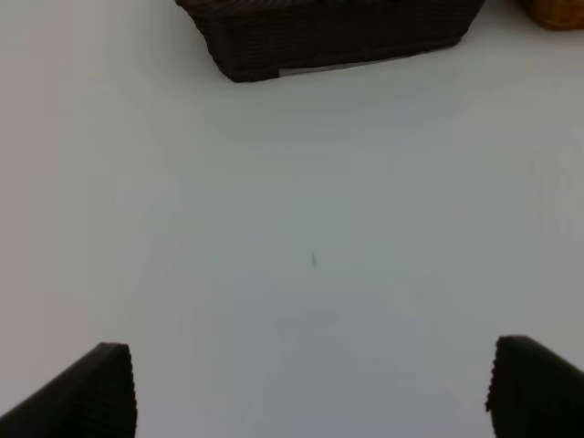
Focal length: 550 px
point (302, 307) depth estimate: 0.385 m
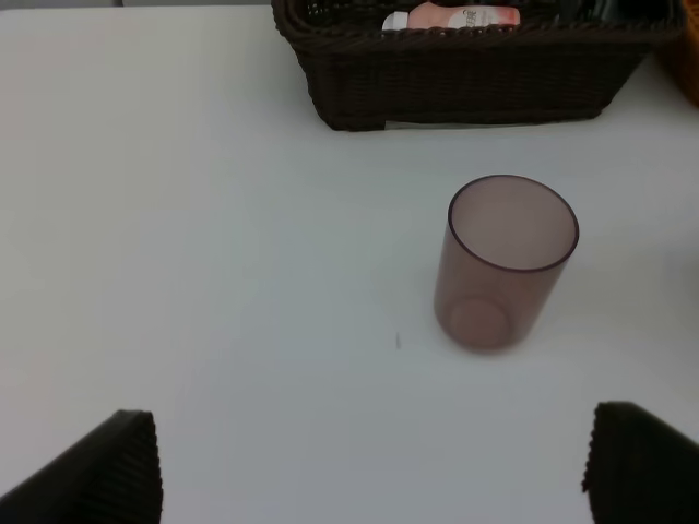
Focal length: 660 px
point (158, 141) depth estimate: 0.513 m
